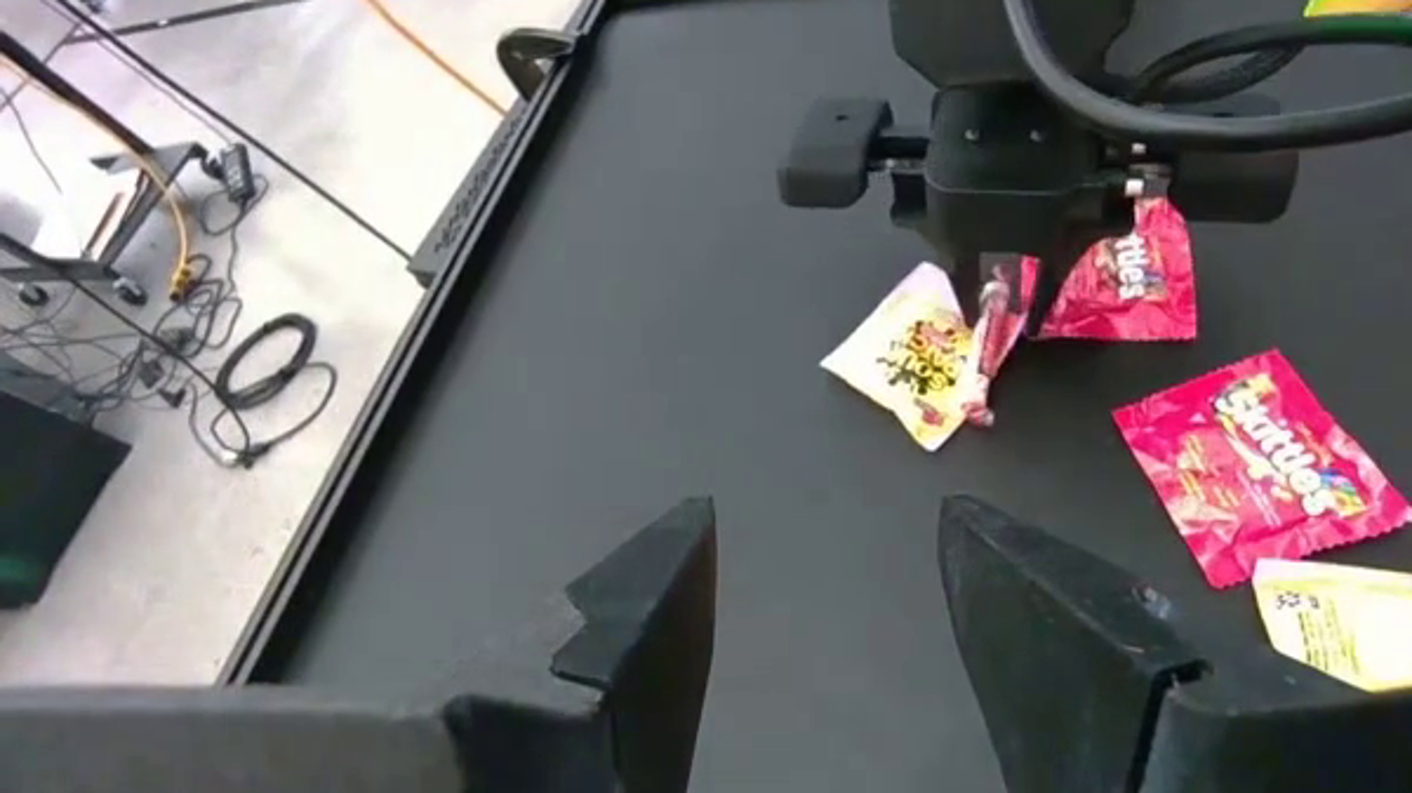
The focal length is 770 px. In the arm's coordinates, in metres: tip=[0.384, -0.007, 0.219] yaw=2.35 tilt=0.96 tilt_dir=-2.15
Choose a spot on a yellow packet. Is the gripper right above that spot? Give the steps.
Yellow packet: pixel (902, 356)
Spot straight below the gripper: (961, 770)
Offset right in the picture: about -0.002 m
Offset up in the picture: about 0.185 m
Picture right, in the arm's axes = (cos(yaw), sin(yaw)) = (cos(2.35), sin(2.35)) = (-0.703, 0.711)
Picture up, in the arm's axes = (-sin(yaw), cos(yaw)) = (-0.711, -0.703)
Move = offset right * picture right + offset up * picture up = -0.002 * (-0.703, 0.711) + 0.185 * (-0.711, -0.703) = (-0.130, -0.131) m
New position = tip + move = (0.384, -0.007) + (-0.130, -0.131) = (0.254, -0.138) m
Distance to move = sqrt((-0.130)^2 + (-0.131)^2) = 0.185 m
Lined up (within 0.02 m)? 0.185 >= 0.02, so no
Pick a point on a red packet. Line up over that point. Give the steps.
Red packet: pixel (1274, 488)
Spot straight below the gripper: (961, 770)
Offset right in the picture: about 0.134 m
Offset up in the picture: about 0.093 m
Picture right, in the arm's axes = (cos(yaw), sin(yaw)) = (cos(2.35), sin(2.35)) = (-0.703, 0.711)
Picture up, in the arm's axes = (-sin(yaw), cos(yaw)) = (-0.711, -0.703)
Move = offset right * picture right + offset up * picture up = 0.134 * (-0.703, 0.711) + 0.093 * (-0.711, -0.703) = (-0.160, 0.030) m
New position = tip + move = (0.384, -0.007) + (-0.160, 0.030) = (0.224, 0.023) m
Distance to move = sqrt((-0.160)^2 + 0.030^2) = 0.163 m
Lined up before the move (within 0.02 m)? 0.163 >= 0.02, so no
